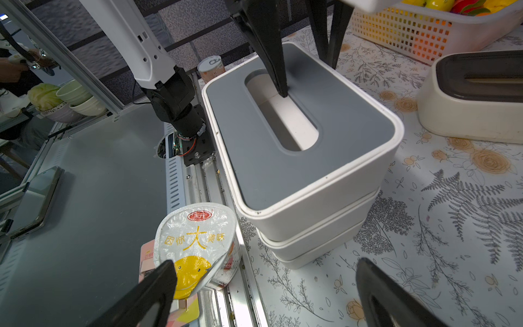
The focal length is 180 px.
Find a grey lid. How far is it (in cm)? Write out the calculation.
Pixel: (211, 61)
Opposite edges: (198, 69), (220, 57)
Size in pixels = √((220 − 198)² + (69 − 57)²) = 25 px
Real size ≈ 7.5 cm
Depth = focal length × real size / size in pixels = 180 × 7.5 / 25 = 54.0 cm
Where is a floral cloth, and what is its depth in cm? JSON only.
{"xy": [440, 234], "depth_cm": 23.3}
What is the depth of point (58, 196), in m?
0.470
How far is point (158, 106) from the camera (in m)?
0.359
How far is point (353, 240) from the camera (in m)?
0.253
